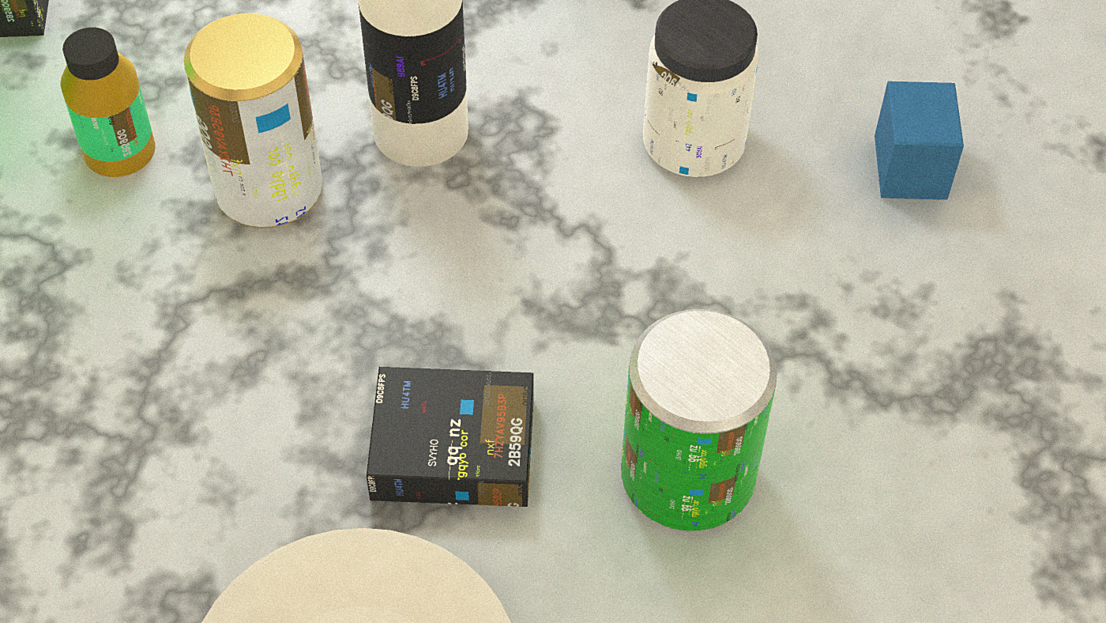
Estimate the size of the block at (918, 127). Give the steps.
Actual size ≈ 7.0 cm
Edges: (917, 199), (920, 82)
Size in the image = sqrt((920 - 917)^2 + (199 - 82)^2) = 117 px
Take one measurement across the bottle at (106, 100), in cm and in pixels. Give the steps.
Actual size ≈ 4.4 cm
Edges: (69, 112), (141, 90)
Size in the image = sqrt((141 - 69)^2 + (112 - 90)^2) = 75 px
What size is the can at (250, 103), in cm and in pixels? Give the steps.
Actual size ≈ 13.1 cm
Edges: (236, 14), (271, 226)
Size in the image = sqrt((271 - 236)^2 + (226 - 14)^2) = 215 px
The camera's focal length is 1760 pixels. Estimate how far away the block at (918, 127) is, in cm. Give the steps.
Depth = focal length * actual size / size in the image = 1760 * 7.0 / 117 = 105.3 cm
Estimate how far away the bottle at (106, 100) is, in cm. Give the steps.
Depth = focal length * actual size / size in the image = 1760 * 4.4 / 75 = 103.3 cm
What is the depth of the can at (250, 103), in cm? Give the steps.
Depth = focal length * actual size / size in the image = 1760 * 13.1 / 215 = 107.2 cm
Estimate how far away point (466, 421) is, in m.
0.956
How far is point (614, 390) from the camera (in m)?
1.002
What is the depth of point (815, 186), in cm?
108.9
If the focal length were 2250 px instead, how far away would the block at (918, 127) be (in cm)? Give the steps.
Depth = focal length * actual size / size in the image = 2250 * 7.0 / 117 = 134.6 cm
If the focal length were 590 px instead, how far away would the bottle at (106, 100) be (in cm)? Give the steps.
Depth = focal length * actual size / size in the image = 590 * 4.4 / 75 = 34.6 cm
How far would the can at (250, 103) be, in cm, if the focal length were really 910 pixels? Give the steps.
Depth = focal length * actual size / size in the image = 910 * 13.1 / 215 = 55.4 cm
